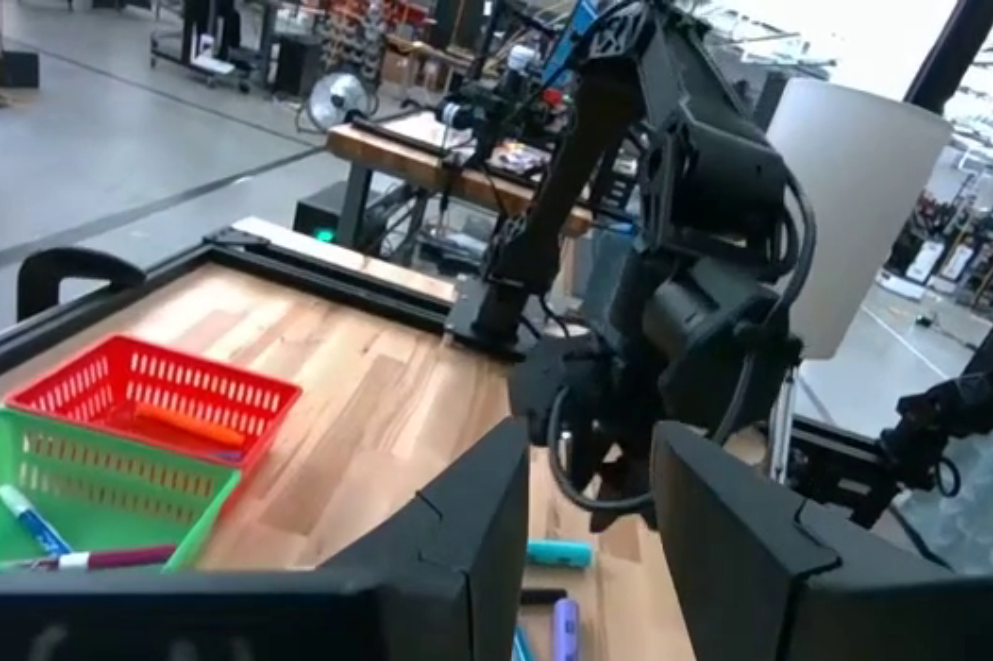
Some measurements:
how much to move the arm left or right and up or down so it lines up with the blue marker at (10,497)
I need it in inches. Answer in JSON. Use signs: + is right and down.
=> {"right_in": -13.5, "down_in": 6.4}
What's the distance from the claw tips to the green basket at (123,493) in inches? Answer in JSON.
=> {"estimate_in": 16.2}
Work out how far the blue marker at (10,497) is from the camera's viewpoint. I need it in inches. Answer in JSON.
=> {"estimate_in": 14.8}
